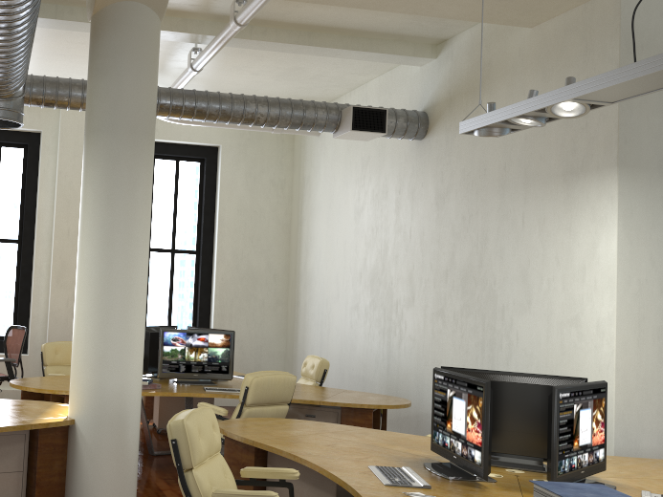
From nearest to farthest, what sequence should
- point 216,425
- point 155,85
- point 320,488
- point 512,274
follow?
1. point 216,425
2. point 320,488
3. point 155,85
4. point 512,274

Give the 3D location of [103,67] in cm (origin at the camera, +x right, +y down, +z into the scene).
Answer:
(-158, -129, 581)

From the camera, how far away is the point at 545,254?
25.1 ft

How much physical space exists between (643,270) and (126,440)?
13.2 ft

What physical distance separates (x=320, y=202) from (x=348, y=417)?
4714 mm

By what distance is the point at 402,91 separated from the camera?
10178 mm

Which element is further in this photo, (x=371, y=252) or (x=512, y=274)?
(x=371, y=252)

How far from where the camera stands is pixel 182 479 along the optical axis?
437 cm

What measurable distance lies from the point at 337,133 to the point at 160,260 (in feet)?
40.2

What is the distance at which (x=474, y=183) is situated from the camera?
8705 millimetres

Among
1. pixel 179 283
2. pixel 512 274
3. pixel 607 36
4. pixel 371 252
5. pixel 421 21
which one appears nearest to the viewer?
pixel 607 36

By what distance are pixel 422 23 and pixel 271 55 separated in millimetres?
1883

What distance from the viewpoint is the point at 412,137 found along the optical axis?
9.60 metres

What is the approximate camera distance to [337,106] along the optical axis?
921 centimetres

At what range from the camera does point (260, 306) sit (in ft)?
42.9

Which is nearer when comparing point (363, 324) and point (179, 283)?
point (363, 324)

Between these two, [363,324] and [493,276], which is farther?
[363,324]

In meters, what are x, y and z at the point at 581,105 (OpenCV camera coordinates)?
(1.43, -0.85, 5.47)

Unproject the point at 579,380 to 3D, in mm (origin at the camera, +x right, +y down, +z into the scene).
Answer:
(1395, 768, 5423)

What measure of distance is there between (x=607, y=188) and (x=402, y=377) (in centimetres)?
355

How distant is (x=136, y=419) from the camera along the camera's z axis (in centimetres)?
585

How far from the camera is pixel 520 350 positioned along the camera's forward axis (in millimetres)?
7884

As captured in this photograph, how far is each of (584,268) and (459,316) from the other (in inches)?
70.8
